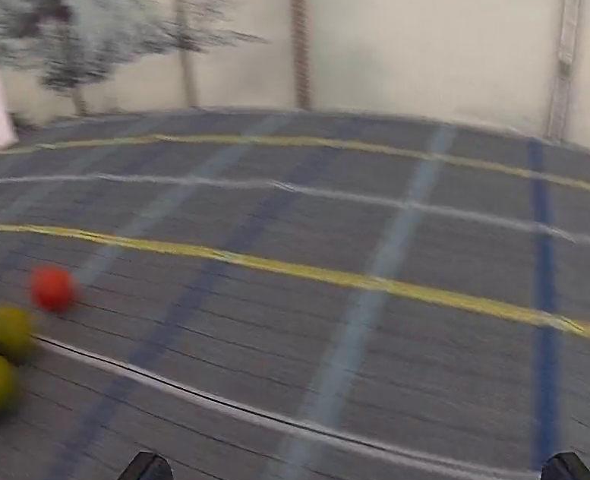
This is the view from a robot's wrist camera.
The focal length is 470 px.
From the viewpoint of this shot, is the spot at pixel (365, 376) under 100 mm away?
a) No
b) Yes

a

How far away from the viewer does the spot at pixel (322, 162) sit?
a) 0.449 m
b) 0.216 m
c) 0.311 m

a

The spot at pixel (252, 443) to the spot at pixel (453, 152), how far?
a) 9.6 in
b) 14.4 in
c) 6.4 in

b

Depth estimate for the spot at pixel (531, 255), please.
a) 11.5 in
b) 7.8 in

a

